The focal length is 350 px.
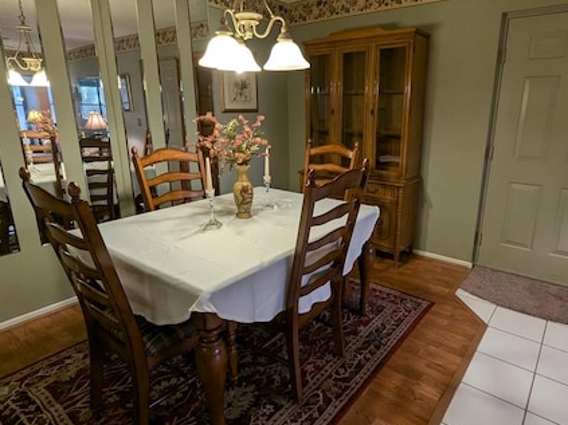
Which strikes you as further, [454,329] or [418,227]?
[418,227]

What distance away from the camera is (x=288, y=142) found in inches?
150

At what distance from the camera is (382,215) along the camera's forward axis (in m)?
2.95

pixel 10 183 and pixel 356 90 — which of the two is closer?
pixel 10 183

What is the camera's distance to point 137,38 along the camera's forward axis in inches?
98.8

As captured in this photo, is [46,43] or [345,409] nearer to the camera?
[345,409]

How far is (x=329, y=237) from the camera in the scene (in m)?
1.46

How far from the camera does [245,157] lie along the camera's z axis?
180cm

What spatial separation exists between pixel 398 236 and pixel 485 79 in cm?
139

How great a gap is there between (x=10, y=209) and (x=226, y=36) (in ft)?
5.63

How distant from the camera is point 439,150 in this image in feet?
9.34

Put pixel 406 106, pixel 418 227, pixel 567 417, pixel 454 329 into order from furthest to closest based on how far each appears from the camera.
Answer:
1. pixel 418 227
2. pixel 406 106
3. pixel 454 329
4. pixel 567 417

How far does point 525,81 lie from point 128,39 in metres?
2.81

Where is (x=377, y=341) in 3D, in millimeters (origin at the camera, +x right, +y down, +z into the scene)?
(559, 746, 2042)

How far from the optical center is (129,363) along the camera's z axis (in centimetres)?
136

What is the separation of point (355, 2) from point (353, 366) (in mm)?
2914

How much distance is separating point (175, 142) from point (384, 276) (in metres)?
1.98

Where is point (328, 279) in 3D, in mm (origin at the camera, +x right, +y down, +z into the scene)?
(216, 307, 1636)

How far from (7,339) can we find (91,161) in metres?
1.14

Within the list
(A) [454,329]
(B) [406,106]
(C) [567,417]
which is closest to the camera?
(C) [567,417]

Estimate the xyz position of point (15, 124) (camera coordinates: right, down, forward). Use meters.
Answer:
(-1.50, -0.51, 2.16)

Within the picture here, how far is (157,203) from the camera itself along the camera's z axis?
7.38 ft

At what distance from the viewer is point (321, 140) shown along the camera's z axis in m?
3.27
